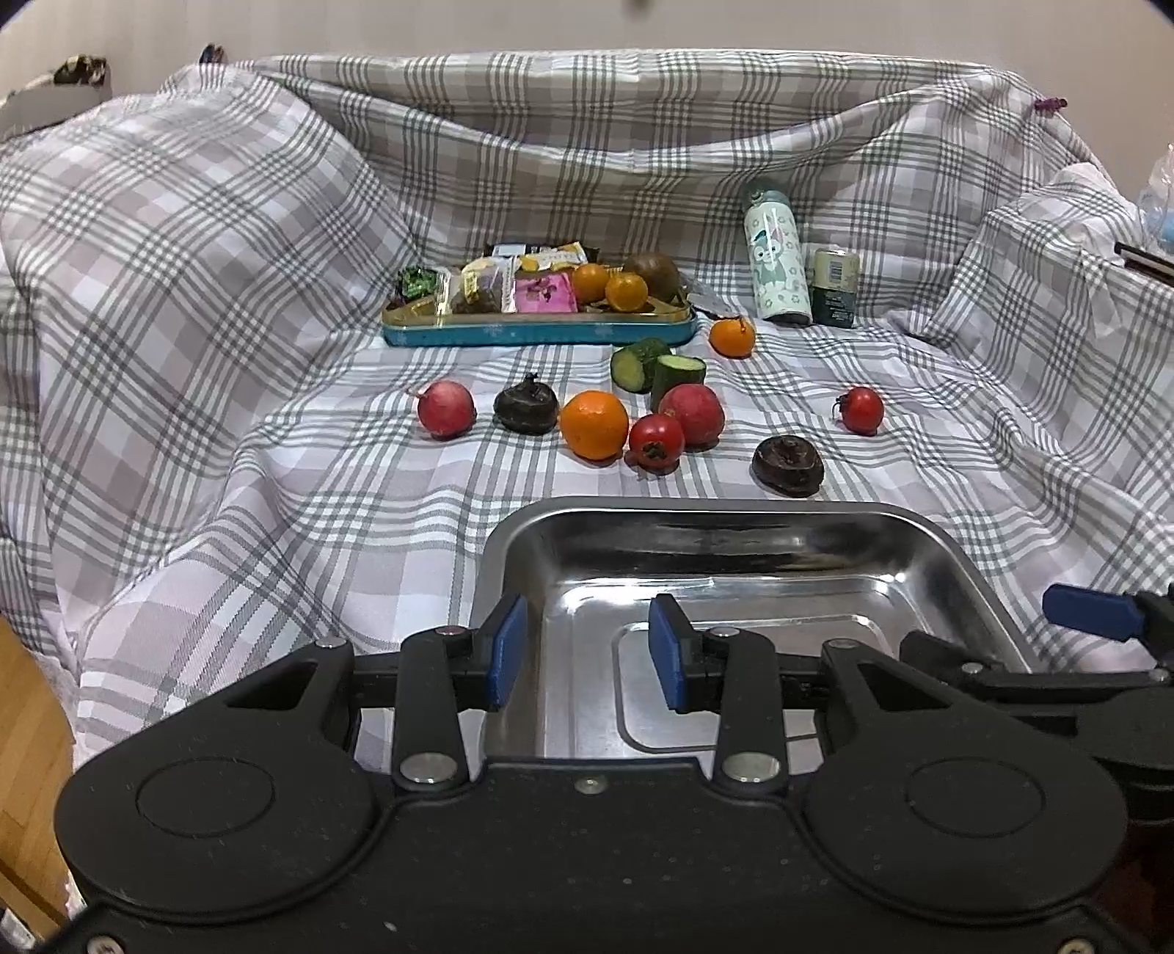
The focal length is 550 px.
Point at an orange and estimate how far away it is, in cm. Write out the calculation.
Location: (593, 422)
Endpoints: (579, 393), (611, 457)
Size in the image = sqrt((611 - 579)^2 + (457 - 393)^2) = 72 px
Real size ≈ 4.2 cm
Depth = focal length * real size / size in the image = 550 * 4.2 / 72 = 32.1 cm
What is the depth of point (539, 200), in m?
0.610
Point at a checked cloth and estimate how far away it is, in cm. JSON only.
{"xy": [234, 316], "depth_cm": 36.2}
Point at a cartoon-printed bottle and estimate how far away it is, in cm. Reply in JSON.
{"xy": [772, 236], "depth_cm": 56.7}
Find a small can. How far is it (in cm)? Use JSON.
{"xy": [833, 266], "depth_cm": 56.4}
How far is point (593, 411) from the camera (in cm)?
31.6
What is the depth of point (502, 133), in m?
0.571
